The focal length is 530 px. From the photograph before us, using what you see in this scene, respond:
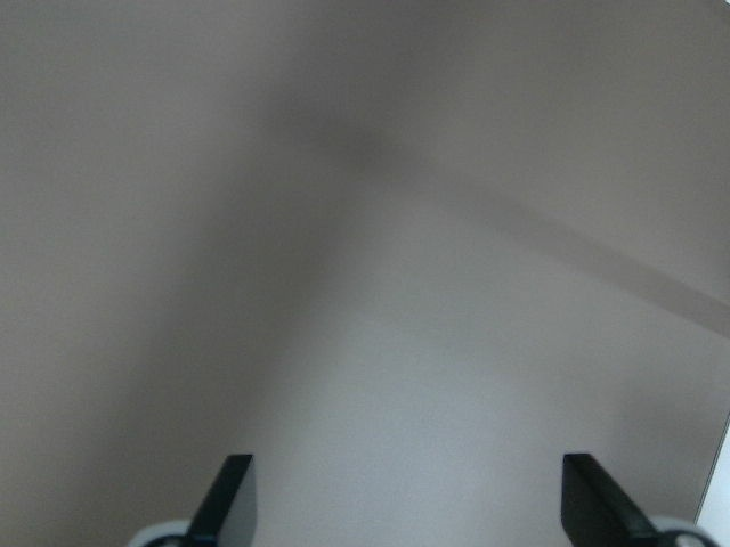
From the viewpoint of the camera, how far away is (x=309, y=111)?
1.436ft

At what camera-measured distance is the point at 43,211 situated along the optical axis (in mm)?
389

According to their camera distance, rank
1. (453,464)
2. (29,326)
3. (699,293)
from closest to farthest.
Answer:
(29,326) < (453,464) < (699,293)

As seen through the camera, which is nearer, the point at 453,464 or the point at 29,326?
the point at 29,326

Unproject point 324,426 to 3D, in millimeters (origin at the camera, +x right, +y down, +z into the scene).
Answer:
(-34, 125, 424)

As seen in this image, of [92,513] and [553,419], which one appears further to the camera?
[553,419]

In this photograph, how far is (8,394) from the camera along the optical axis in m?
0.375

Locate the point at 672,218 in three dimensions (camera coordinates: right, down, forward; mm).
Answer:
(295, -52, 508)

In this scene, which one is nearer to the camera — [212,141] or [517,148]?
[212,141]

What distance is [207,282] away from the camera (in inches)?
16.12

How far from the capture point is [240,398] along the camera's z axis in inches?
16.13

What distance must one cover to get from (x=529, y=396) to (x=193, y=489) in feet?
0.945

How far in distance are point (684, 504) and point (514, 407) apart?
0.199 meters

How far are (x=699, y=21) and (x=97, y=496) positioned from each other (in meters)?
0.695

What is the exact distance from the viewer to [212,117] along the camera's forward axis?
422 millimetres

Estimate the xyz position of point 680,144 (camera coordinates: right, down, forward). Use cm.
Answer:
(30.7, -12.5, 51.5)

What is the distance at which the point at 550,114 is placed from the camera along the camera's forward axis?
486mm

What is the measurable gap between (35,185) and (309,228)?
0.673 ft

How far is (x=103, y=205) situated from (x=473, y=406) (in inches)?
13.36

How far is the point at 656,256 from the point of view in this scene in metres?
0.502

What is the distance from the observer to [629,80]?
0.508 meters

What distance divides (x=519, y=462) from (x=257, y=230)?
0.981 ft

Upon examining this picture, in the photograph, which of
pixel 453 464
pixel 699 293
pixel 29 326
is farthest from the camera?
pixel 699 293
